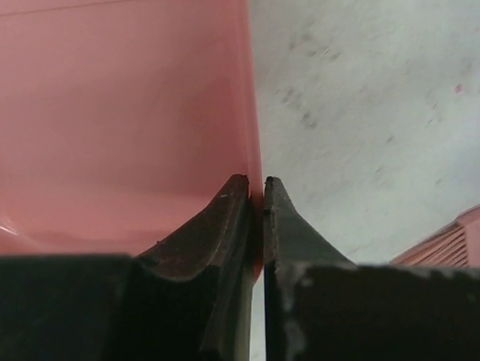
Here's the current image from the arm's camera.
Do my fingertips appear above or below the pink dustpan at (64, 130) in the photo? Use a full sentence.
The fingertips appear below the pink dustpan at (64, 130) in the photo.

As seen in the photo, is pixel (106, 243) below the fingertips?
Yes.

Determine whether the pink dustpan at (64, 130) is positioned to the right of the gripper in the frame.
no

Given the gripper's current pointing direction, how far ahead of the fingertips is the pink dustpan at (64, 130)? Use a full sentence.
The gripper's remaining advance to be level with the pink dustpan at (64, 130) is 0.027 meters.

